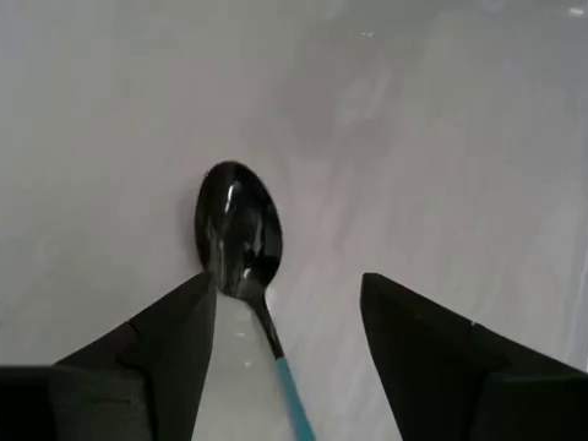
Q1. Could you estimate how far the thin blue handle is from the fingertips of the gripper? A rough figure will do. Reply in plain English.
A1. Distance from the fingertips to the thin blue handle: 4 in.

